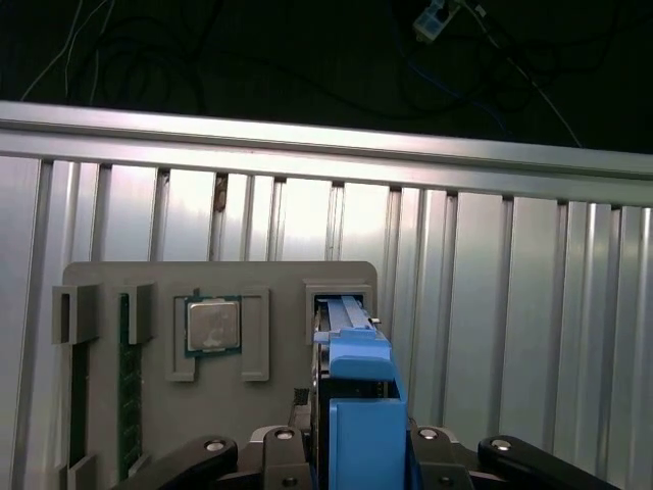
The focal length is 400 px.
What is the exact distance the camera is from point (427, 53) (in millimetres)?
1131

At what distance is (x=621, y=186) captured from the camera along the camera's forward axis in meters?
0.283

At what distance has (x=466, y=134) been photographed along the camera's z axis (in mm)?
1134

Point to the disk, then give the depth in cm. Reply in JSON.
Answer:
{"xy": [358, 380], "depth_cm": 11.6}

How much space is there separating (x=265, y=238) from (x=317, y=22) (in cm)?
105.2

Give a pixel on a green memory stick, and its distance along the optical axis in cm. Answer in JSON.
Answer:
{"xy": [129, 408], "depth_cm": 25.0}

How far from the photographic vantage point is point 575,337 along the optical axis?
0.922 feet

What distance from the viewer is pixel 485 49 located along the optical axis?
113.8cm

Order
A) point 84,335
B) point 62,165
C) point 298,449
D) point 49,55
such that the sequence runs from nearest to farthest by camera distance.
point 298,449
point 84,335
point 62,165
point 49,55

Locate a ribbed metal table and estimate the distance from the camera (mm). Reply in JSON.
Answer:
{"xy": [510, 306], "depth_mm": 280}

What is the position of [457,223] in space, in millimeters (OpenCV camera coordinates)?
(91, -19, 280)

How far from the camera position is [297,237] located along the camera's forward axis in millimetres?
276

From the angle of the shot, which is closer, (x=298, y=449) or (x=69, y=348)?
(x=298, y=449)

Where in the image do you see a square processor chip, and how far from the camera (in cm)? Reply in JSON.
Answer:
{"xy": [212, 325], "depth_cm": 25.6}

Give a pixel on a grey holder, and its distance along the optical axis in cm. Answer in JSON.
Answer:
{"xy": [102, 282], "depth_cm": 26.0}

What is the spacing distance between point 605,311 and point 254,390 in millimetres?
250

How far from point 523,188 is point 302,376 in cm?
20.0

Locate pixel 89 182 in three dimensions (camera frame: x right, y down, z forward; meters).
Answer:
(-0.162, -0.047, 0.273)

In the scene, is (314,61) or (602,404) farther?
(314,61)

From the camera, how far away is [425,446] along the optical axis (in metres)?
0.108

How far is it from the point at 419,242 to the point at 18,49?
1.352 meters

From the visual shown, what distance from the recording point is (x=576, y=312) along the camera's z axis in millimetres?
281
